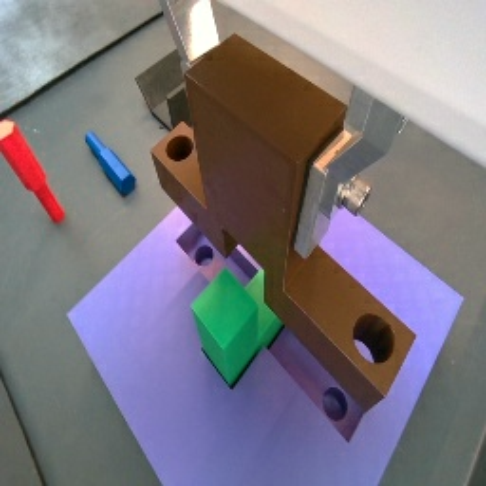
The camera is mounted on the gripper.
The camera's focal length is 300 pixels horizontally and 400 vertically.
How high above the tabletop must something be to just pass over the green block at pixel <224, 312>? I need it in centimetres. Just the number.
10.8
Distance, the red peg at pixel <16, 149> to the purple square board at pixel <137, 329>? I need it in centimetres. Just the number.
19.1
